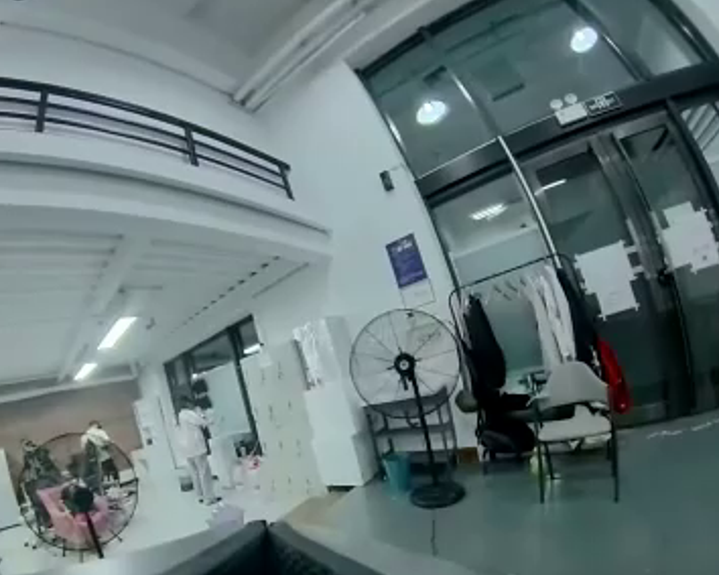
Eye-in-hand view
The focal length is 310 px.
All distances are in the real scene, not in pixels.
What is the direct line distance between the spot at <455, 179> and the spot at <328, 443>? The distance is about 2956 mm.
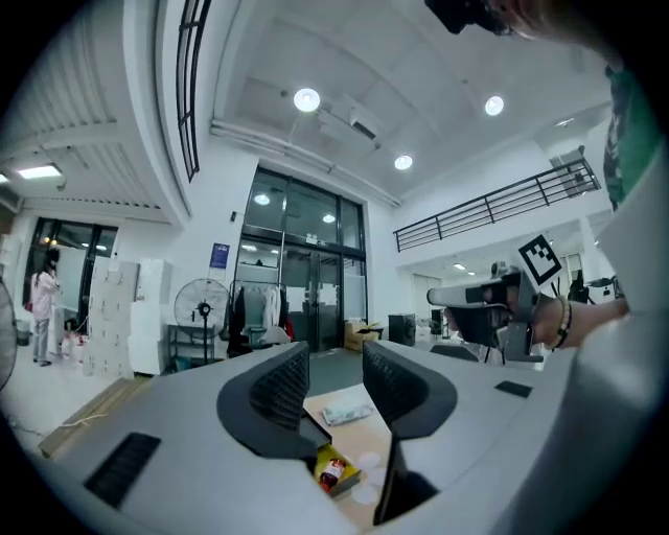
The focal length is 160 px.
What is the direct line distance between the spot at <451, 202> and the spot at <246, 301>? The distance is about 6219 mm.
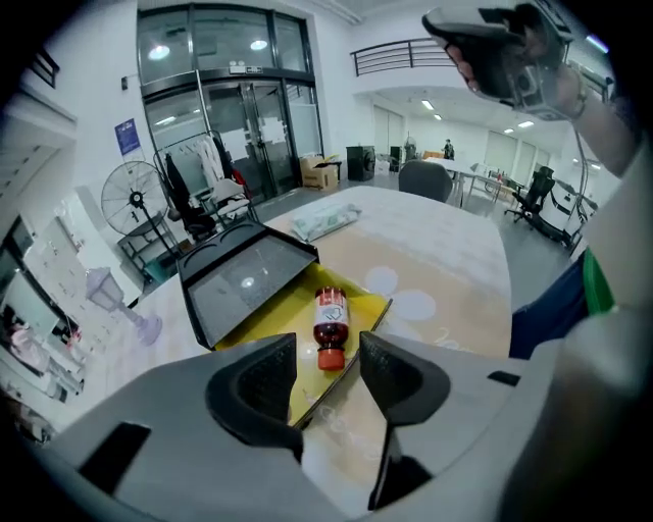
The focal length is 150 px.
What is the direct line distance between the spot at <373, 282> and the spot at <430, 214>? The distance is about 396 mm.
